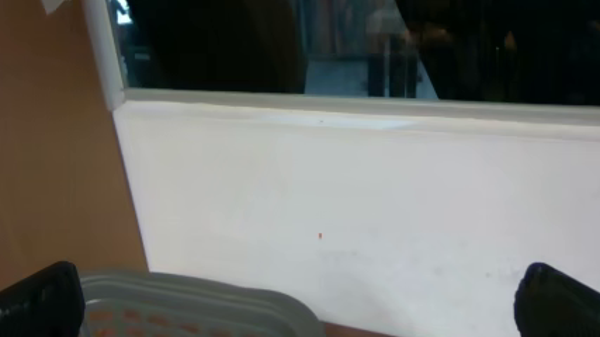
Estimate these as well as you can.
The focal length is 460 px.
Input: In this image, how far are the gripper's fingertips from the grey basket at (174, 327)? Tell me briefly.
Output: About 42 cm straight-line.
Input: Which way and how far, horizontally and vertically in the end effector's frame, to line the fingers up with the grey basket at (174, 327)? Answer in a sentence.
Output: Shift 12 cm to the left and 31 cm down.
